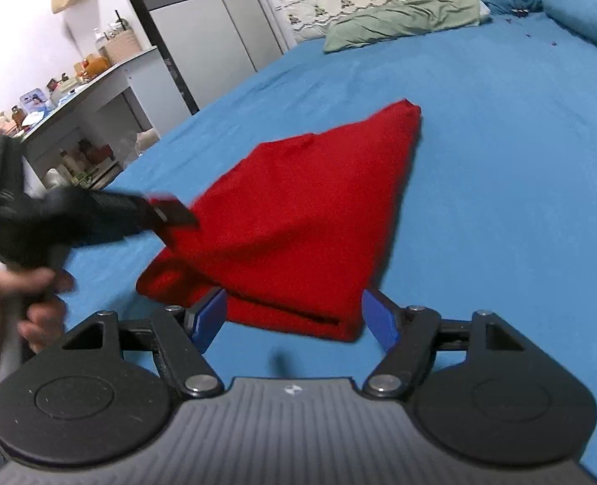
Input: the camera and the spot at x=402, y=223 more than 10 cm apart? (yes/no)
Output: Yes.
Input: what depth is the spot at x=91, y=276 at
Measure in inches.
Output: 13.9 in.
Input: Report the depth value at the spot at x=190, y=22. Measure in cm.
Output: 113.9 cm.
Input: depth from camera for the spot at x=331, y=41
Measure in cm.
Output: 98.9 cm.
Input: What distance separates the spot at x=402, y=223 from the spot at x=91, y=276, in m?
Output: 0.383 m.
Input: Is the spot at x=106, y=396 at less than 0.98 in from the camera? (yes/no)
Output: No.
